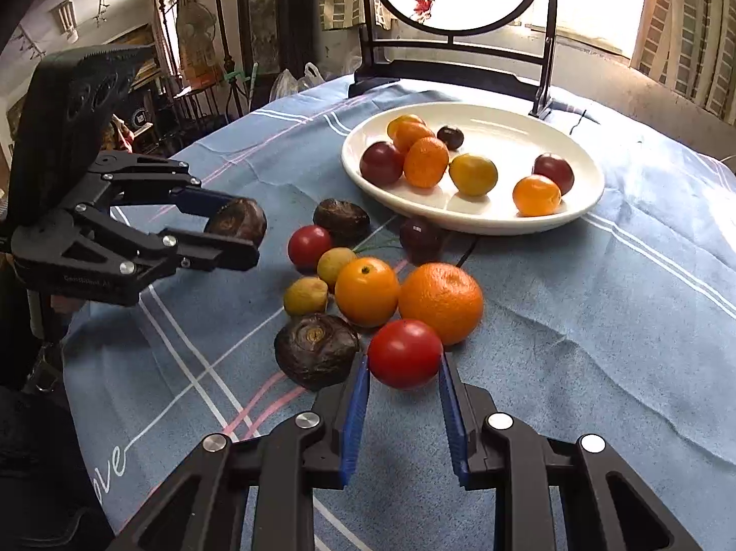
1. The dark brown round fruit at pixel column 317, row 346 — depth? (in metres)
around 0.148 m
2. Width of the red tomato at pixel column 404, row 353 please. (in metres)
around 0.029 m
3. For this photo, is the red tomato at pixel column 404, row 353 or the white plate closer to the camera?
the red tomato
